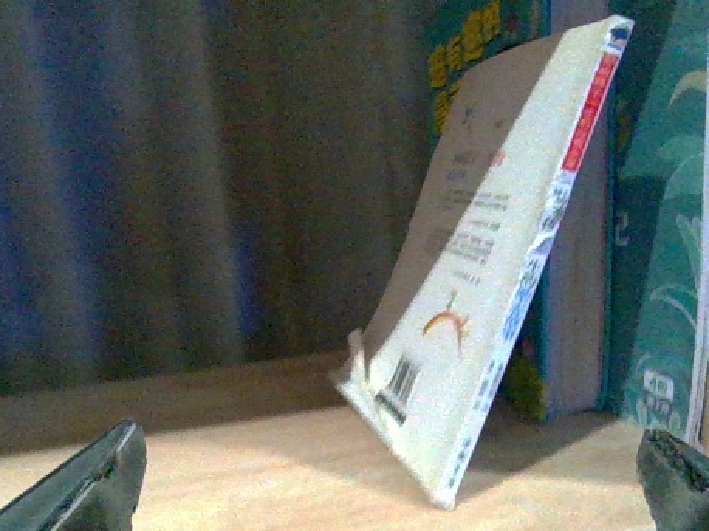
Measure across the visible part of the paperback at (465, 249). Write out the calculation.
True span ≈ 20.4 cm
Edge pixels: (390, 448), (546, 37)
Apparent span = sqrt((546 - 390)^2 + (448 - 37)^2) = 440 px
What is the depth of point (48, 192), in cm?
54.3
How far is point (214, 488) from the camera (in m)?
0.296
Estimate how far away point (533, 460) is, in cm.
29.2
